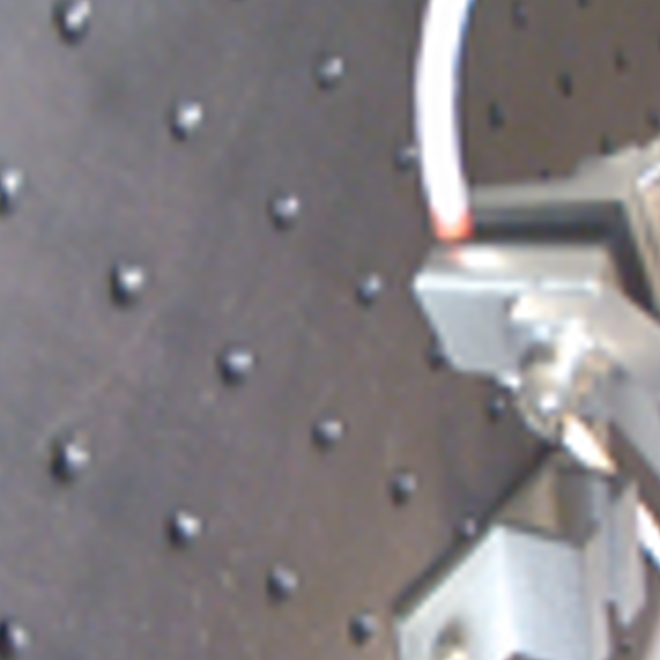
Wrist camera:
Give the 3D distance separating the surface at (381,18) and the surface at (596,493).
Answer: roughly 104 mm
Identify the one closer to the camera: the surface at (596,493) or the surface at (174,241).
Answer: Closer: the surface at (174,241)
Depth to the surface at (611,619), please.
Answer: Depth: 236 mm.
